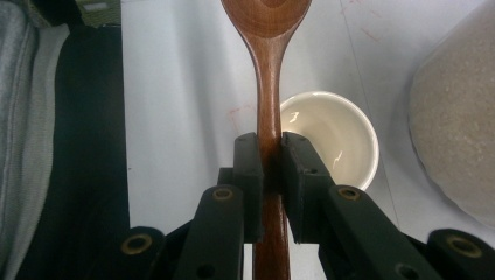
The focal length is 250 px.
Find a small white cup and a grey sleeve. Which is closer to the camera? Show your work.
Small white cup: at (335, 137), depth ~ 16.4 cm
Grey sleeve: at (22, 117), depth ~ 24.2 cm
Depths: 16.4 < 24.2
Closer to the camera: small white cup
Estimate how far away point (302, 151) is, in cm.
8.4
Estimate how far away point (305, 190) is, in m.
0.07
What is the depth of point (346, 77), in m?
0.22
